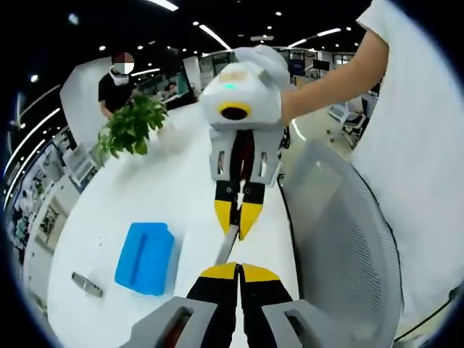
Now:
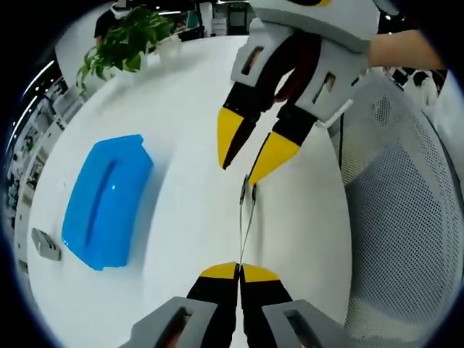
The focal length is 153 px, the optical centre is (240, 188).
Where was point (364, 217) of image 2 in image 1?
[310, 252]
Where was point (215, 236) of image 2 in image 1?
hidden
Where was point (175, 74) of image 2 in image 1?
[175, 157]
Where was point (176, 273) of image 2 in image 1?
hidden
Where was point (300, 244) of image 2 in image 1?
hidden
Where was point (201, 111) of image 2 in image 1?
[198, 197]
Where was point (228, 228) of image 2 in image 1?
hidden
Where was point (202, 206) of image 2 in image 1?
[205, 258]
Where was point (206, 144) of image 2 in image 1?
[204, 222]
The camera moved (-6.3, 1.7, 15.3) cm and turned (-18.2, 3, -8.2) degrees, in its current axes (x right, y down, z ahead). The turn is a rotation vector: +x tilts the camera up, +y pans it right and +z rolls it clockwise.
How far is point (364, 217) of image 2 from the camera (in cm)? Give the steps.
Match in image 1: (310, 252)
Lens distortion: too large to triangulate
Estimated depth ≈ 17.0 cm
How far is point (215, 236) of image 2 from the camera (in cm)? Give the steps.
Match in image 1: hidden, so can't triangulate
Estimated depth ≈ 15.5 cm
